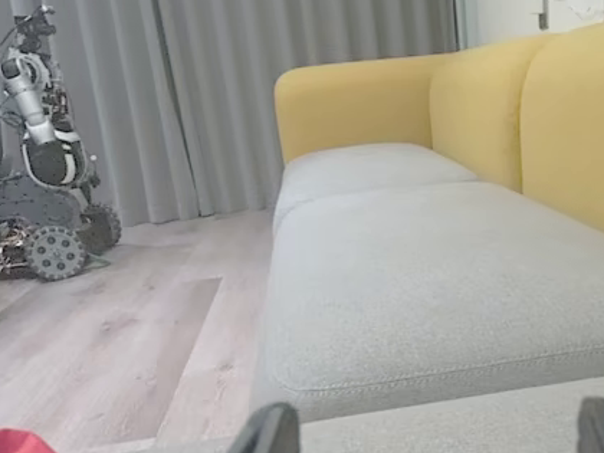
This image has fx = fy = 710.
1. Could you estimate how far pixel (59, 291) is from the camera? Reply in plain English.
Pixel (59, 291) lies at roughly 2.67 m from the camera.
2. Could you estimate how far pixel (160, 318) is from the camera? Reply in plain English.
Pixel (160, 318) lies at roughly 2.18 m from the camera.
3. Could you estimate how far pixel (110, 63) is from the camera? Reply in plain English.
Pixel (110, 63) lies at roughly 3.82 m from the camera.
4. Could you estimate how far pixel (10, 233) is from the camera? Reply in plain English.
Pixel (10, 233) lies at roughly 3.04 m from the camera.
